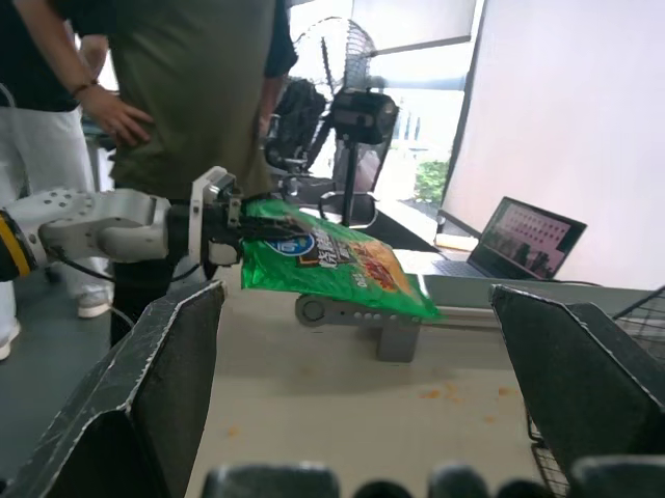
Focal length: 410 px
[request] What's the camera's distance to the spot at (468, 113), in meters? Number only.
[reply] 1.507
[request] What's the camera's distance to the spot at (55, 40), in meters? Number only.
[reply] 0.863
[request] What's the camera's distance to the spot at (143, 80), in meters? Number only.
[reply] 0.890
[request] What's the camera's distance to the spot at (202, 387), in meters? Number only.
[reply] 0.083
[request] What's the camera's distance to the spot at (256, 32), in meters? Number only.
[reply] 0.927
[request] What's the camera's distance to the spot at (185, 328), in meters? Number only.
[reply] 0.077
